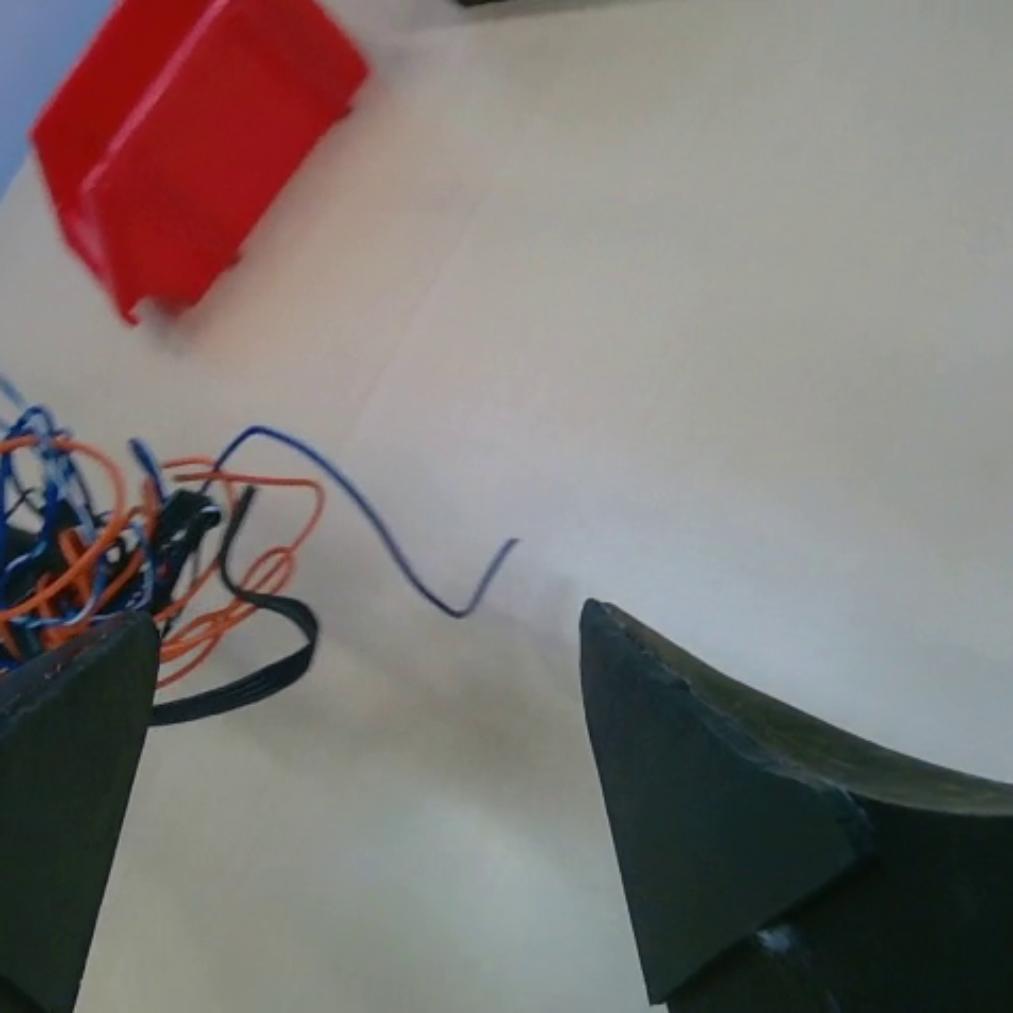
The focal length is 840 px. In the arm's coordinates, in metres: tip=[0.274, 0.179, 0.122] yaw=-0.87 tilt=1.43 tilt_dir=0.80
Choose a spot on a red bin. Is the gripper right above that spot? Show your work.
Red bin: at (194, 105)
Spot straight below the gripper: (603, 747)
Error right in the picture ≈ -0.117 m
Error up in the picture ≈ 0.280 m
Picture right, in the arm's axes = (cos(yaw), sin(yaw)) = (cos(-0.87), sin(-0.87)) = (0.645, -0.764)
Picture up, in the arm's axes = (-sin(yaw), cos(yaw)) = (0.764, 0.645)
Move = error right * picture right + error up * picture up = -0.117 * (0.645, -0.764) + 0.280 * (0.764, 0.645) = (0.138, 0.270) m
Goal = tip + move = (0.274, 0.179) + (0.138, 0.270) = (0.412, 0.449) m
Distance to move = sqrt(0.138^2 + 0.270^2) = 0.303 m
Lined up (within 0.02 m)? 0.303 >= 0.02, so no
